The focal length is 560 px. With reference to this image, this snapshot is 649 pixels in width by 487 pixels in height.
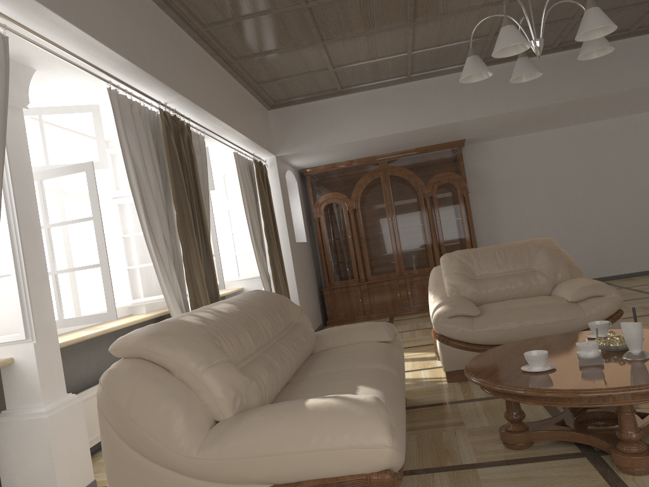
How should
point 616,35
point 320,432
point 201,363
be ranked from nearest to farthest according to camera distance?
point 320,432, point 201,363, point 616,35

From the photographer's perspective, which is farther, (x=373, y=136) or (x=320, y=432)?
(x=373, y=136)

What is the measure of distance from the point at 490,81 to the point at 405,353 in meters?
3.28

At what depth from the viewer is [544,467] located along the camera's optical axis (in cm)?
242

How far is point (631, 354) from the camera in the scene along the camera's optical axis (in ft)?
8.08

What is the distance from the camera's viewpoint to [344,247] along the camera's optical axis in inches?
319

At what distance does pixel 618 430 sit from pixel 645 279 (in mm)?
6170

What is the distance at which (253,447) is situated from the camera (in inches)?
72.0

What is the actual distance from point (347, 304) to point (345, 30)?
13.9ft

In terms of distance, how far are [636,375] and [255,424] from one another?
1.50 m

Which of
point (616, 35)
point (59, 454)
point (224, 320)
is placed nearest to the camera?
point (224, 320)

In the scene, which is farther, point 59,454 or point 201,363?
point 59,454

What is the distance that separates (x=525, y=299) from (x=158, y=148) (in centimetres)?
285

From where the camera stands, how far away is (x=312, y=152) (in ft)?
22.7

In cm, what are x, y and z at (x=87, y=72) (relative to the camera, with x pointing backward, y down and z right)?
(-302, -92, -127)

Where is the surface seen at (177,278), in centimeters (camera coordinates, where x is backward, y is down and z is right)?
(-370, 23, -97)

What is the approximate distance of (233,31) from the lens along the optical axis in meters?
4.43

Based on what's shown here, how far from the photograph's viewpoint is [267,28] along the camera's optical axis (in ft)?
14.7

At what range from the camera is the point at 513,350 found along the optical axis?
2.99m

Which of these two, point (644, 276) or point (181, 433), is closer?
point (181, 433)

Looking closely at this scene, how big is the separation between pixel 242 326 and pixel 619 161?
737cm

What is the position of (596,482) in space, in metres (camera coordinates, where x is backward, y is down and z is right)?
(-2.22, 0.94, 1.07)

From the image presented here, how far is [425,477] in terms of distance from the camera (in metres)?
2.52
